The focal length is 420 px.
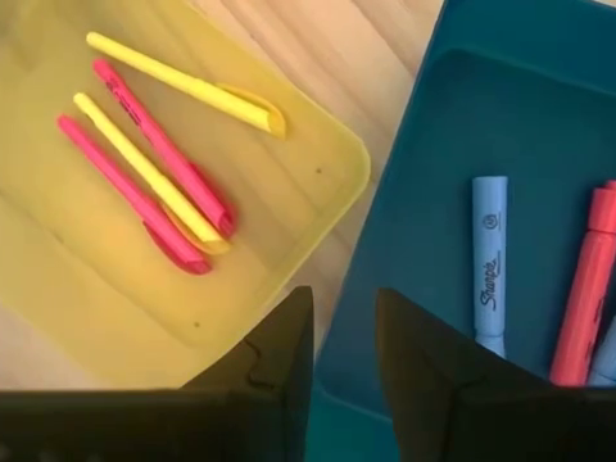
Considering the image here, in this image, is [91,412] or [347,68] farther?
[347,68]

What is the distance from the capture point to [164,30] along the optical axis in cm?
25.9

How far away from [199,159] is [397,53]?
13.8cm

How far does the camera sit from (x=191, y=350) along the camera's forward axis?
287 mm

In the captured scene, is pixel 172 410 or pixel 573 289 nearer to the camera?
pixel 172 410

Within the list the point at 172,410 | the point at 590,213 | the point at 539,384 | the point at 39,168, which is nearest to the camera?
the point at 172,410

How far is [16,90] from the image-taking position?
27.6 cm

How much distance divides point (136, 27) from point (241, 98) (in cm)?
8.2

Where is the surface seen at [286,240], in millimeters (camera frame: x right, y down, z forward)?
(-14, 6, 269)

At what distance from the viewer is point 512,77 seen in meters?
0.24

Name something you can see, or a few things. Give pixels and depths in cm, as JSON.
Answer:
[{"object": "blue bin", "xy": [516, 116], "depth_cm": 24.2}]

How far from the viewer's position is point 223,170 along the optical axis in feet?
0.88

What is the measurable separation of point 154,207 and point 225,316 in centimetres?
8.6

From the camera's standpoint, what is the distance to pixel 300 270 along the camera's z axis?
0.891 ft

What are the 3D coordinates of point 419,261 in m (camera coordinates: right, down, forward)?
(0.069, 0.019, 0.260)

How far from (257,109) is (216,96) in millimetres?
27

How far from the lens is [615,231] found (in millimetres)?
231

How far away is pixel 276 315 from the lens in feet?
0.28
